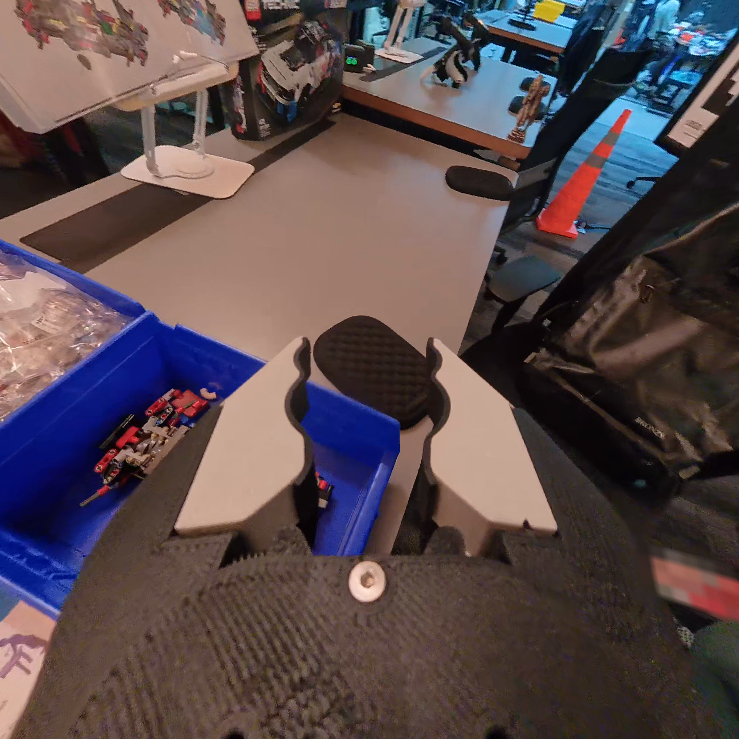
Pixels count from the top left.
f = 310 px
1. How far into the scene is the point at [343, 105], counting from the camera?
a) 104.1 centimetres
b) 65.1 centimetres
a
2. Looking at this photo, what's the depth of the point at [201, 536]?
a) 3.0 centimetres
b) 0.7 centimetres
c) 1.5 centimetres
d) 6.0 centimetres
d
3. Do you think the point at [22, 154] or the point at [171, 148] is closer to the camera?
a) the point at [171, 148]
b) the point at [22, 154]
a
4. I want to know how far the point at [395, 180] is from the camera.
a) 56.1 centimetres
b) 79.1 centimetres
b
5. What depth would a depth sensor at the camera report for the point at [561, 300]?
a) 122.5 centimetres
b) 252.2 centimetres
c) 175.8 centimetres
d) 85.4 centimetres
d
